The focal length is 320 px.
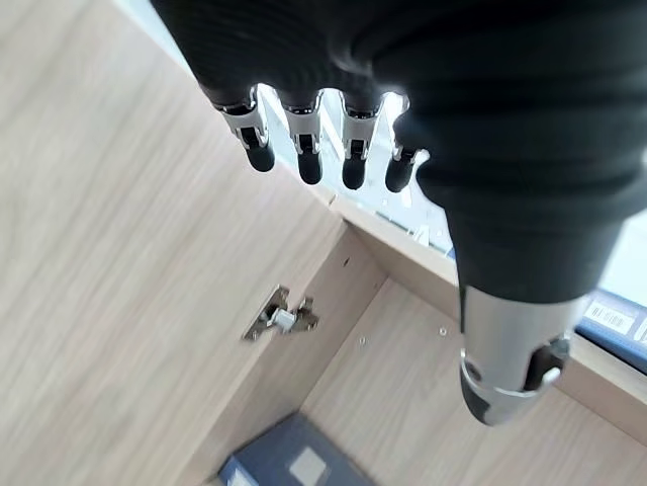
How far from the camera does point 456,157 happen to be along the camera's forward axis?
5.8 cm

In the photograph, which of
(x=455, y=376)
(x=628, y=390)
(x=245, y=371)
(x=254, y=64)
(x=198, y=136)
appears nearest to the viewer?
(x=254, y=64)

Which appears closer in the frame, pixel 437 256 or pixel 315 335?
pixel 437 256

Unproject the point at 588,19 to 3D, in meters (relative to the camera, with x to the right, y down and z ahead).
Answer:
(0.031, -0.029, 0.038)

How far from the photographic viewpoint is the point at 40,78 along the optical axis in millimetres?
131

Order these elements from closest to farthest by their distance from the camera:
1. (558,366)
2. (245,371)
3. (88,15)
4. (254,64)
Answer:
(254,64) < (558,366) < (88,15) < (245,371)

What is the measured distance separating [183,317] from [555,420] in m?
0.569

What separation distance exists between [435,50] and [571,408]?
62.7 centimetres

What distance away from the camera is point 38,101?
0.134 metres

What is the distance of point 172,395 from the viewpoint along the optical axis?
0.267 m

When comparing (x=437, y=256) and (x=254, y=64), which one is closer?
(x=254, y=64)

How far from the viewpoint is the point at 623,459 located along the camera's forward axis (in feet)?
1.513

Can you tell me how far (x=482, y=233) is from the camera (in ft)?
0.220

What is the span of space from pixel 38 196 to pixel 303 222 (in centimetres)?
17.2

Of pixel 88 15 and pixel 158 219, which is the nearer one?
pixel 88 15

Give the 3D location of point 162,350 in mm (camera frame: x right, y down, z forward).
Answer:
(-127, 67, 239)

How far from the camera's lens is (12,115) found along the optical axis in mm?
130

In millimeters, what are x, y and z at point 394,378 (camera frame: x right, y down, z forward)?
(118, 218, 591)

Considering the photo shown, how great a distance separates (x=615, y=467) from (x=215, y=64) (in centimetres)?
68.4

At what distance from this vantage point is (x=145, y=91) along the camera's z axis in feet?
0.519

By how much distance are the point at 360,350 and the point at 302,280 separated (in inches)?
13.75

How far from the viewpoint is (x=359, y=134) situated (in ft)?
0.497

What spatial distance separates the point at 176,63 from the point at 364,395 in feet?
1.902
